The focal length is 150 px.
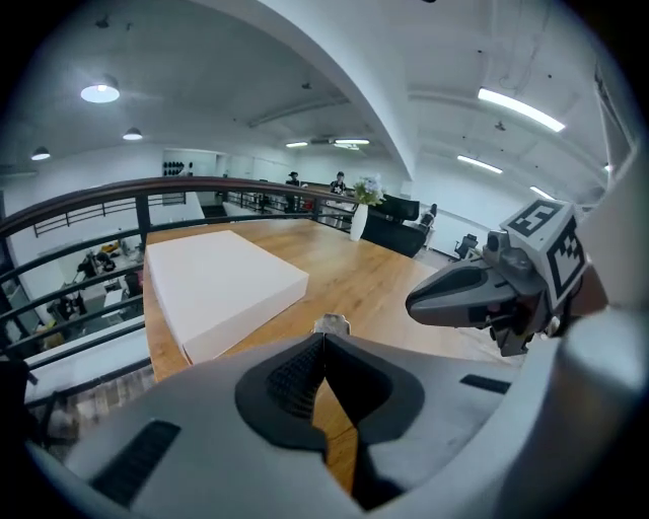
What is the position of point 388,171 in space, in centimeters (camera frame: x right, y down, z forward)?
(220.4, -293.6, 448.6)

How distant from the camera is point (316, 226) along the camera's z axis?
0.995 meters

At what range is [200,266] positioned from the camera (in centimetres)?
24.2

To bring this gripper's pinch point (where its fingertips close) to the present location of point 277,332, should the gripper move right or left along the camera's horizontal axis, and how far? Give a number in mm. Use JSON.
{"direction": "left", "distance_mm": 81}

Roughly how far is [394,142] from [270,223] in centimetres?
269.1

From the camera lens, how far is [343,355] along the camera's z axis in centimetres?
8.0

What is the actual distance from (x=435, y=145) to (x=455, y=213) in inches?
84.14

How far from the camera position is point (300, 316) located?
27.3 centimetres

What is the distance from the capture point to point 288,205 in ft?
12.243

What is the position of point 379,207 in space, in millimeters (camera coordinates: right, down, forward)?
(437, -403, 1105)

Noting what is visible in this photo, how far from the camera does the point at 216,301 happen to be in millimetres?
183

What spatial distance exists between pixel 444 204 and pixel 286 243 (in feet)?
17.854

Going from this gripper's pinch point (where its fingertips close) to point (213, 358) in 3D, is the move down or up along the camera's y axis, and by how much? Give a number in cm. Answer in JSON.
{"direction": "down", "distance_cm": 7.9}

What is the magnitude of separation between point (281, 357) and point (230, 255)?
11.74 inches

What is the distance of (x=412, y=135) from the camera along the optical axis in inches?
106.92

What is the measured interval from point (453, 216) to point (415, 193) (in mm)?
1443

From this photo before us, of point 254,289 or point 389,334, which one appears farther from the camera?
point 389,334

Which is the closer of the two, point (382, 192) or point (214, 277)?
point (214, 277)

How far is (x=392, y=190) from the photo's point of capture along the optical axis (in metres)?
4.626

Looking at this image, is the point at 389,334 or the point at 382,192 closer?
the point at 389,334

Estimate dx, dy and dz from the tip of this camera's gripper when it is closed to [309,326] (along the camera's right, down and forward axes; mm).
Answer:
(-31, 65, 146)

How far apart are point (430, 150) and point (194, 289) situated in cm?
592.7

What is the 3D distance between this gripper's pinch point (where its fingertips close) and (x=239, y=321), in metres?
0.144

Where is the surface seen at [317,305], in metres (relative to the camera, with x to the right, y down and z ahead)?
(-0.010, 0.096, 0.312)

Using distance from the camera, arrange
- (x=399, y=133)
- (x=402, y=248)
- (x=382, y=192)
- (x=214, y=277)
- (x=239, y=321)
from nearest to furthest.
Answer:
(x=239, y=321)
(x=214, y=277)
(x=382, y=192)
(x=402, y=248)
(x=399, y=133)

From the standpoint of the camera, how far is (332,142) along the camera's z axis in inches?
173.41

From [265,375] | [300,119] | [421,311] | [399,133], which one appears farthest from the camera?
[300,119]
